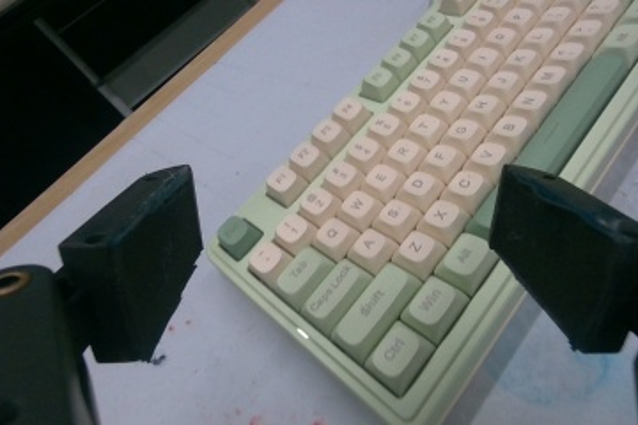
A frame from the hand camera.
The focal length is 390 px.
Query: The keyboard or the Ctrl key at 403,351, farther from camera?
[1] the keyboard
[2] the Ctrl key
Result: [1] the keyboard
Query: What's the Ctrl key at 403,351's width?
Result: 1.8cm.
